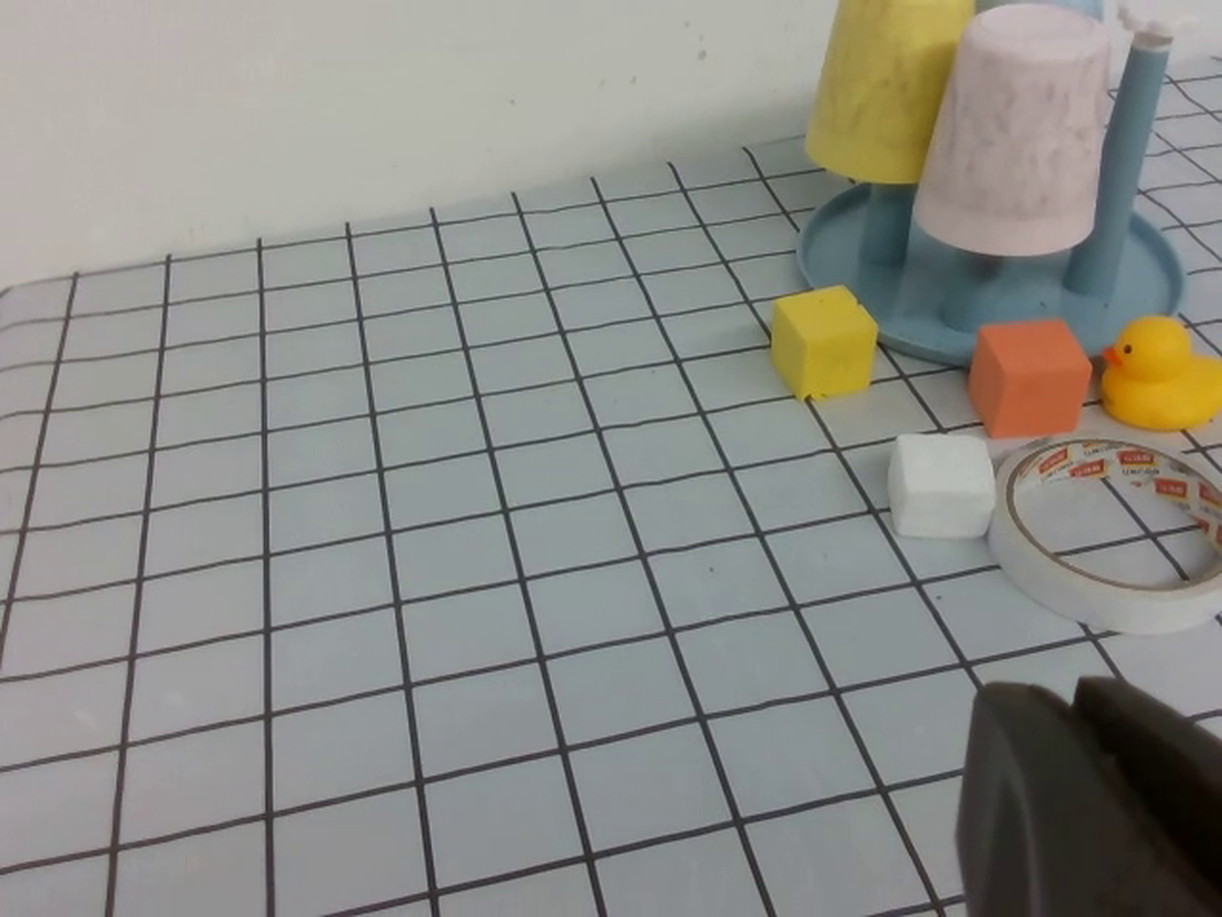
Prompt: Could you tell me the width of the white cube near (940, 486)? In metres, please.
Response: 0.038 m.

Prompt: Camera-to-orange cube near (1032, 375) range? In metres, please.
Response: 0.475 m.

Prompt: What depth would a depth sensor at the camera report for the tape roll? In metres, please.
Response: 0.454 m.

